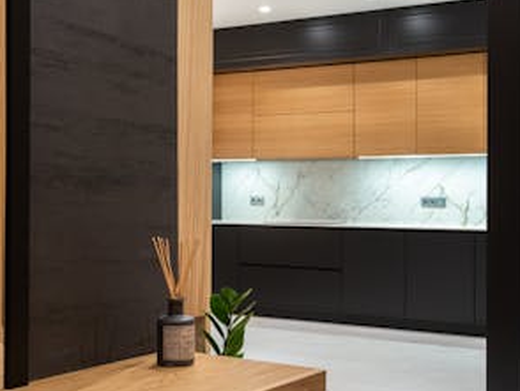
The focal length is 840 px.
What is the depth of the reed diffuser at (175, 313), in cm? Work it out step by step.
Endpoints: (168, 238), (174, 367)
True span ≈ 24.5 cm
Span in pixels = √((174 - 168)² + (367 - 238)²) = 129 px
Depth = focal length × true span / span in pixels = 840 × 24.5 / 129 = 159.5 cm
